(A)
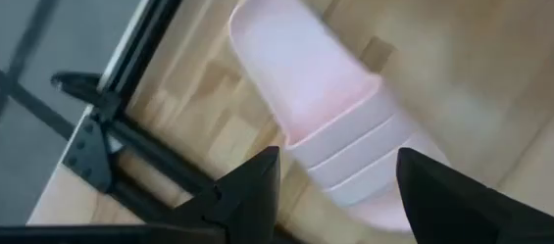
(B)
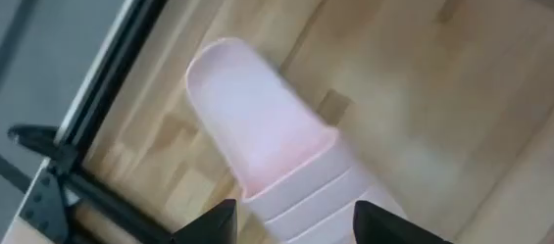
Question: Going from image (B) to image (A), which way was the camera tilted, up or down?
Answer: Down

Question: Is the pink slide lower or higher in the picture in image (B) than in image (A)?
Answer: Lower

